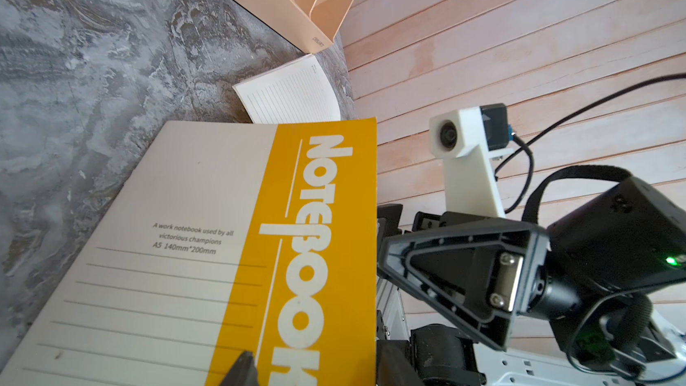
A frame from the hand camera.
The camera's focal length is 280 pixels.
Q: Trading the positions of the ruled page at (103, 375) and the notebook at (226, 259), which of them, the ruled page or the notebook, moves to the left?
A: the notebook
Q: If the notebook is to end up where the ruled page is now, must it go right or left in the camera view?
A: left
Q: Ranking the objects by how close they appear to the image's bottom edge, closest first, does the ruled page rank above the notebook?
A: yes
